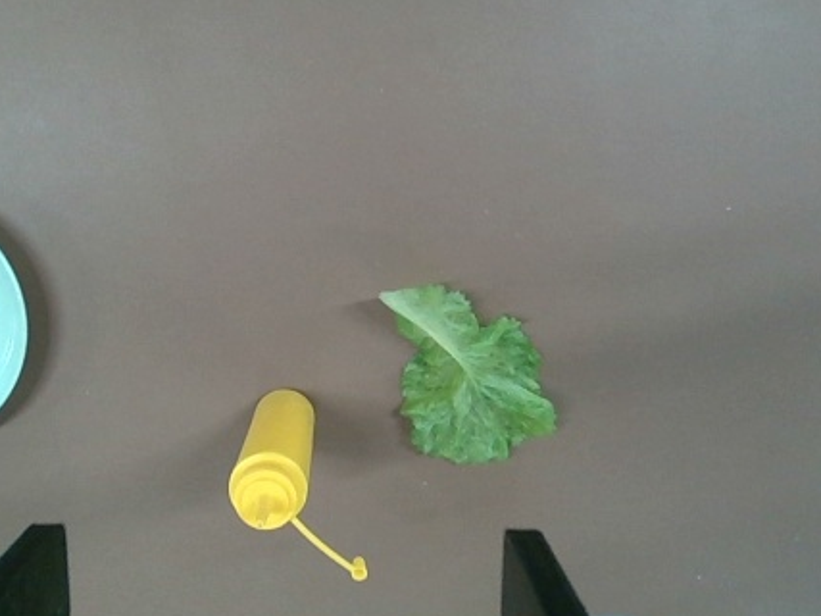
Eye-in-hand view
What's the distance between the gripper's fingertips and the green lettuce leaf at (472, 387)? 41.4 cm
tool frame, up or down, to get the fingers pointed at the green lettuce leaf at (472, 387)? down
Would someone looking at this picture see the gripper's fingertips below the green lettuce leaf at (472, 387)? yes
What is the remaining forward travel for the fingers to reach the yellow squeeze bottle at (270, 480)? 26.7 cm
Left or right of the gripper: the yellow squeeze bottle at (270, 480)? left
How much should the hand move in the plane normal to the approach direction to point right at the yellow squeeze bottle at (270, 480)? left: 2.9 cm, then down: 9.2 cm
